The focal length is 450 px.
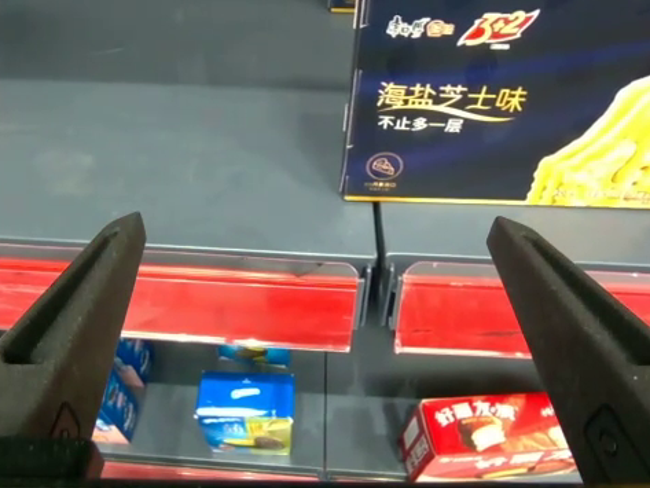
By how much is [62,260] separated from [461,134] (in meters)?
0.190

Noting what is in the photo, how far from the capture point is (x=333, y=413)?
1.834ft

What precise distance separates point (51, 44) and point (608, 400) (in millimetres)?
386

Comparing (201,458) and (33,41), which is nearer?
(33,41)

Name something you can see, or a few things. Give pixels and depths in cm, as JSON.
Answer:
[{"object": "red rail", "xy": [235, 293], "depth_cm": 20.3}, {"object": "dark box", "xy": [510, 91], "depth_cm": 18.4}]

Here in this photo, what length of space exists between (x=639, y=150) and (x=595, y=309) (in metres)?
0.149

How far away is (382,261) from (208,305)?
0.084 metres

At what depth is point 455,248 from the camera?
214mm

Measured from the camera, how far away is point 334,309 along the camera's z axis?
0.684ft

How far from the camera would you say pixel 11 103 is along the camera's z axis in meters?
0.270

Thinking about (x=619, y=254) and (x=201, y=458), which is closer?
(x=619, y=254)

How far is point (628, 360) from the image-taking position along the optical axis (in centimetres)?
8.5

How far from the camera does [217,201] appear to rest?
22.5 centimetres

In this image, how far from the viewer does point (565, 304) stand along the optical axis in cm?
9.5

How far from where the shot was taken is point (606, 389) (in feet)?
0.272

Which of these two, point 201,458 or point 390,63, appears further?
point 201,458

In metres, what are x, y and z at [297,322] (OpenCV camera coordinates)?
(-0.013, 0.037, 0.211)

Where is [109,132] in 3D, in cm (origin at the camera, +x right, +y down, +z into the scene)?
(-12.8, -6.6, 25.6)
